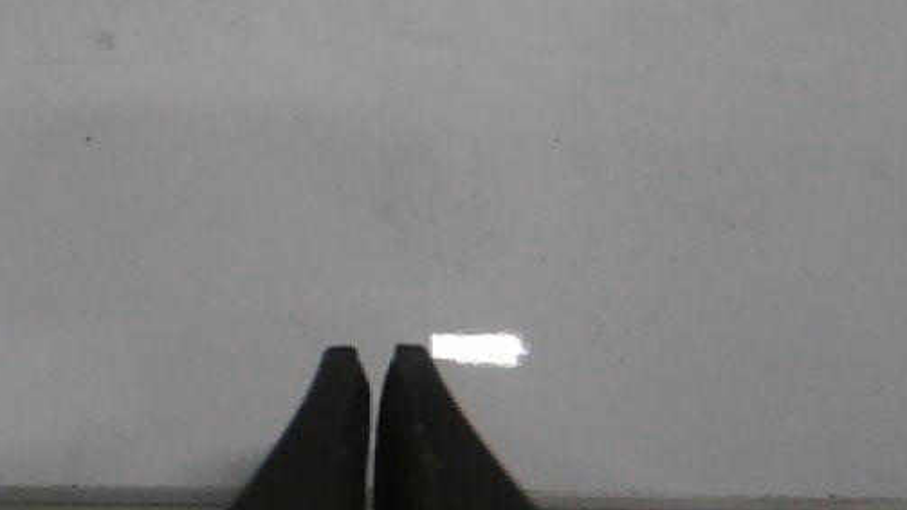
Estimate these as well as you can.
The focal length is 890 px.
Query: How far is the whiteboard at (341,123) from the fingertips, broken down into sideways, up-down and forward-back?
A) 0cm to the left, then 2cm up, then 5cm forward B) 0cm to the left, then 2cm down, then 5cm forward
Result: A
